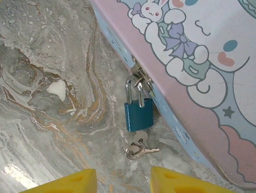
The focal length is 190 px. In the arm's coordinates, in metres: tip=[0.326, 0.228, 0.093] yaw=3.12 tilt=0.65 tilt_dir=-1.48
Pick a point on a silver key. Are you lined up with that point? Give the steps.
Silver key: at (138, 138)
Going straight down, the gripper lands at: (130, 161)
Gap right in the picture: about 0.008 m
Gap up in the picture: about 0.020 m
Picture right, in the arm's axes = (cos(yaw), sin(yaw)) = (cos(3.12), sin(3.12)) = (-1.000, 0.022)
Picture up, in the arm's axes = (-sin(yaw), cos(yaw)) = (-0.022, -1.000)
Move = gap right * picture right + gap up * picture up = 0.008 * (-1.000, 0.022) + 0.020 * (-0.022, -1.000) = (-0.008, -0.020) m
Target = tip + move = (0.326, 0.228) + (-0.008, -0.020) = (0.318, 0.208) m
Distance to move = sqrt((-0.008)^2 + (-0.020)^2) = 0.022 m
Lined up (within 0.02 m)? 0.022 >= 0.02, so no
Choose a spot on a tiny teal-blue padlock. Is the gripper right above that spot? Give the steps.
Tiny teal-blue padlock: at (139, 114)
Going straight down, the gripper lands at: (130, 161)
Gap right in the picture: about 0.008 m
Gap up in the picture: about 0.040 m
Picture right, in the arm's axes = (cos(yaw), sin(yaw)) = (cos(3.12), sin(3.12)) = (-1.000, 0.022)
Picture up, in the arm's axes = (-sin(yaw), cos(yaw)) = (-0.022, -1.000)
Move = gap right * picture right + gap up * picture up = 0.008 * (-1.000, 0.022) + 0.040 * (-0.022, -1.000) = (-0.009, -0.040) m
Target = tip + move = (0.326, 0.228) + (-0.009, -0.040) = (0.317, 0.188) m
Distance to move = sqrt((-0.009)^2 + (-0.040)^2) = 0.041 m
Lined up (within 0.02 m)? 0.041 >= 0.02, so no
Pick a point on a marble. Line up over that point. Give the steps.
Marble: at (57, 89)
Going straight down, the gripper lands at: (130, 161)
Gap right in the picture: about -0.074 m
Gap up in the picture: about 0.069 m
Picture right, in the arm's axes = (cos(yaw), sin(yaw)) = (cos(3.12), sin(3.12)) = (-1.000, 0.022)
Picture up, in the arm's axes = (-sin(yaw), cos(yaw)) = (-0.022, -1.000)
Move = gap right * picture right + gap up * picture up = -0.074 * (-1.000, 0.022) + 0.069 * (-0.022, -1.000) = (0.072, -0.071) m
Target = tip + move = (0.326, 0.228) + (0.072, -0.071) = (0.398, 0.157) m
Distance to move = sqrt(0.072^2 + (-0.071)^2) = 0.101 m
Already lined up (within 0.02 m)? 0.101 >= 0.02, so no
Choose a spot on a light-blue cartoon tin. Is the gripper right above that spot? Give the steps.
Light-blue cartoon tin: at (206, 54)
Going straight down, the gripper lands at: (130, 161)
Gap right in the picture: about 0.046 m
Gap up in the picture: about 0.063 m
Picture right, in the arm's axes = (cos(yaw), sin(yaw)) = (cos(3.12), sin(3.12)) = (-1.000, 0.022)
Picture up, in the arm's axes = (-sin(yaw), cos(yaw)) = (-0.022, -1.000)
Move = gap right * picture right + gap up * picture up = 0.046 * (-1.000, 0.022) + 0.063 * (-0.022, -1.000) = (-0.047, -0.062) m
Target = tip + move = (0.326, 0.228) + (-0.047, -0.062) = (0.279, 0.166) m
Distance to move = sqrt((-0.047)^2 + (-0.062)^2) = 0.078 m
Lined up (within 0.02 m)? 0.078 >= 0.02, so no
